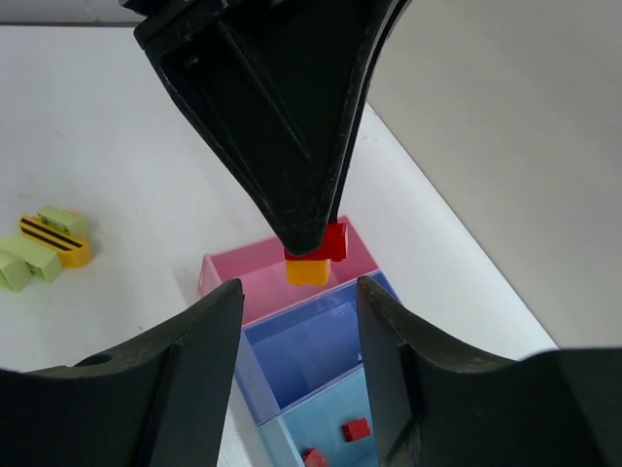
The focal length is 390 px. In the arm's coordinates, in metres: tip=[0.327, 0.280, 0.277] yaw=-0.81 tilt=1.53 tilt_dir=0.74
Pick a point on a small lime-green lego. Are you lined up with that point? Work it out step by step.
Small lime-green lego: pixel (16, 274)
Where the gripper would land if lowered straight down: (299, 285)
Gap right in the picture ≈ -0.179 m
Gap up in the picture ≈ 0.099 m
Picture right, in the arm's axes = (cos(yaw), sin(yaw)) = (cos(-0.81), sin(-0.81)) = (0.689, -0.724)
Picture up, in the arm's axes = (-sin(yaw), cos(yaw)) = (0.724, 0.689)
Move = gap right × picture right + gap up × picture up = -0.179 × (0.689, -0.724) + 0.099 × (0.724, 0.689) = (-0.052, 0.198) m
Goal = tip + move = (0.327, 0.280) + (-0.052, 0.198) = (0.275, 0.478) m
Length of the move = √((-0.052)² + 0.198²) = 0.205 m
Lined up (within 0.02 m)? 0.205 ≥ 0.02, so no
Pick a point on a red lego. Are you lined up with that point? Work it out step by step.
Red lego: pixel (357, 430)
Where the gripper would land if lowered straight down: (299, 285)
Gap right in the picture ≈ 0.140 m
Gap up in the picture ≈ -0.004 m
Picture right, in the arm's axes = (cos(yaw), sin(yaw)) = (cos(-0.81), sin(-0.81)) = (0.689, -0.724)
Picture up, in the arm's axes = (-sin(yaw), cos(yaw)) = (0.724, 0.689)
Move = gap right × picture right + gap up × picture up = 0.140 × (0.689, -0.724) + (-0.004) × (0.724, 0.689) = (0.094, -0.104) m
Goal = tip + move = (0.327, 0.280) + (0.094, -0.104) = (0.421, 0.176) m
Length of the move = √(0.094² + (-0.104)²) = 0.140 m
Lined up (within 0.02 m)? 0.140 ≥ 0.02, so no
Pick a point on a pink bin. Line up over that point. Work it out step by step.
Pink bin: pixel (258, 263)
Where the gripper would land if lowered straight down: (299, 285)
Gap right in the picture ≈ 0.029 m, ignoring height (the point only appears left of the landing spot because of the viewpoint)
Gap up in the picture ≈ 0.153 m
Picture right, in the arm's axes = (cos(yaw), sin(yaw)) = (cos(-0.81), sin(-0.81)) = (0.689, -0.724)
Picture up, in the arm's axes = (-sin(yaw), cos(yaw)) = (0.724, 0.689)
Move = gap right × picture right + gap up × picture up = 0.029 × (0.689, -0.724) + 0.153 × (0.724, 0.689) = (0.131, 0.084) m
Goal = tip + move = (0.327, 0.280) + (0.131, 0.084) = (0.458, 0.364) m
Length of the move = √(0.131² + 0.084²) = 0.156 m
Lined up already (within 0.02 m)? 0.156 ≥ 0.02, so no
